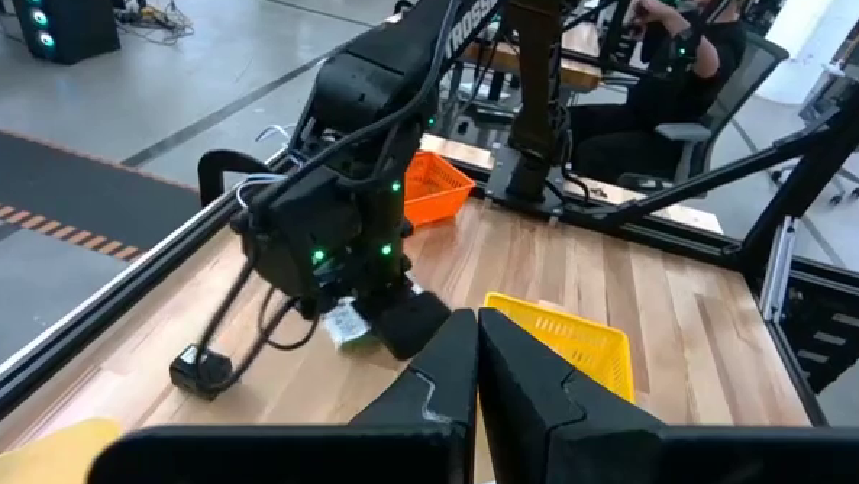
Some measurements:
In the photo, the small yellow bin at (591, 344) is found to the right of the gripper.
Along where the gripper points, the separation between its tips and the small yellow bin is 0.35 m.
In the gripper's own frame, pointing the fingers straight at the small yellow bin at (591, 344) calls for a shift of 0.15 m to the right and 0.21 m down.
